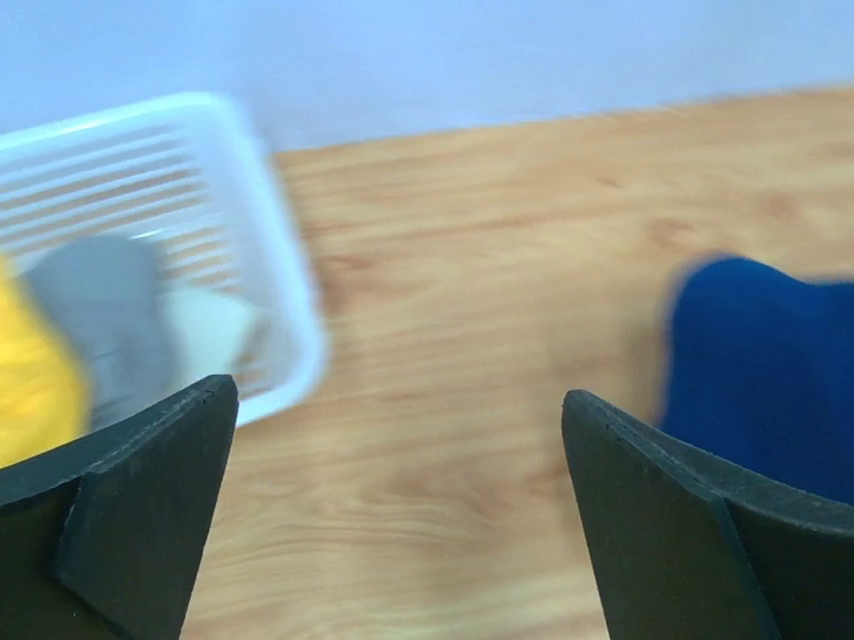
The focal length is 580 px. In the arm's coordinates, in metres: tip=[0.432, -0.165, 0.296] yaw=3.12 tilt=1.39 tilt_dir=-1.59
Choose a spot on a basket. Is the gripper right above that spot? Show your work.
Basket: pixel (148, 170)
Where the gripper would land: (393, 554)
Offset right in the picture ~ -0.202 m
Offset up in the picture ~ 0.270 m
Picture right, in the arm's axes = (cos(yaw), sin(yaw)) = (cos(3.12), sin(3.12)) = (-1.000, 0.022)
Picture up, in the arm's axes = (-sin(yaw), cos(yaw)) = (-0.022, -1.000)
Move = offset right * picture right + offset up * picture up = -0.202 * (-1.000, 0.022) + 0.270 * (-0.022, -1.000) = (0.196, -0.274) m
Goal = tip + move = (0.432, -0.165) + (0.196, -0.274) = (0.628, -0.439) m
Distance to move = sqrt(0.196**2 + (-0.274)**2) = 0.337 m
Lined up (within 0.02 m)? 0.337 >= 0.02, so no
